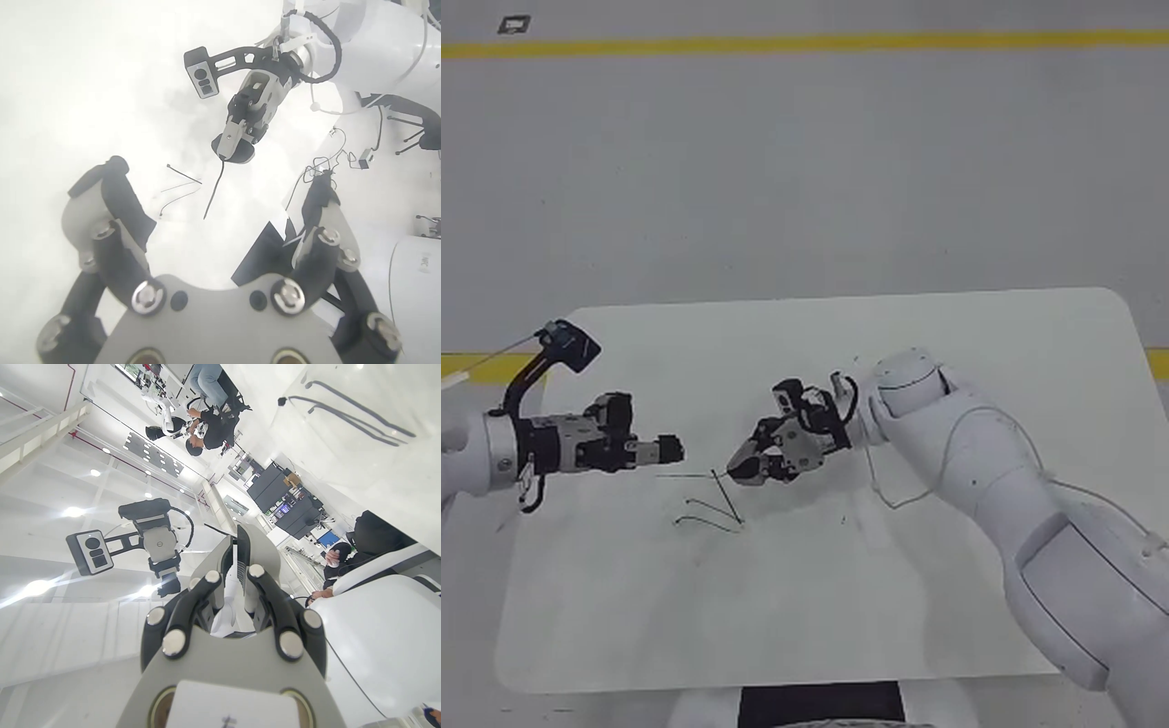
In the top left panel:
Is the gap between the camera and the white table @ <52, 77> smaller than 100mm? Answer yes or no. no
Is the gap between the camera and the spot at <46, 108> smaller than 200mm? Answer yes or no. no
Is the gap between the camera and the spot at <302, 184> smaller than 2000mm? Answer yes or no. yes
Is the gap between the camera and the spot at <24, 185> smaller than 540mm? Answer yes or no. yes
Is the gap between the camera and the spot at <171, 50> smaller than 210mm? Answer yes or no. no
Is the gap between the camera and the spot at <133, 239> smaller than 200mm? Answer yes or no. yes
